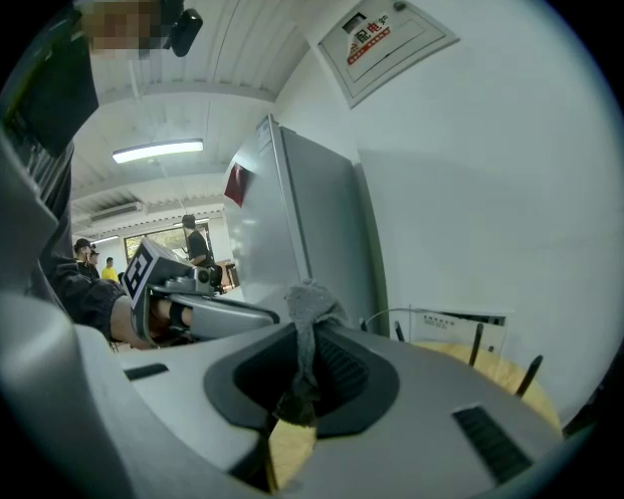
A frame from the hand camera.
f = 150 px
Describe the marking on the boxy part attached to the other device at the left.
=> It has a square marker with a blocky black-and-white pattern.
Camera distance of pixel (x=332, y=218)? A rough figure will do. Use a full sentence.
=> The camera's distance to pixel (x=332, y=218) comes out to 22 inches.
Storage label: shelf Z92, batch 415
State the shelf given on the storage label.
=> The shelf is Z92.
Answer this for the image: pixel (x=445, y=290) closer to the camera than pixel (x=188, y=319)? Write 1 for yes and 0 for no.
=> 0
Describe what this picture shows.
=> A wide-angle view from a gripper shows a grey cloth at its opening, a tall grey cabinet-like appliance against a white wall, a person in dark clothing at the left, and other people in the background.
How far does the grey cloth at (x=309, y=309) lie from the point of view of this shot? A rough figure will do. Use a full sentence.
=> The z-distance from the camera to the grey cloth at (x=309, y=309) is 4 inches.
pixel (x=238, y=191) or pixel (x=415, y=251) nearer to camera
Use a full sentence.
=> Of pixel (x=238, y=191) and pixel (x=415, y=251), the lower depth value goes to pixel (x=415, y=251).
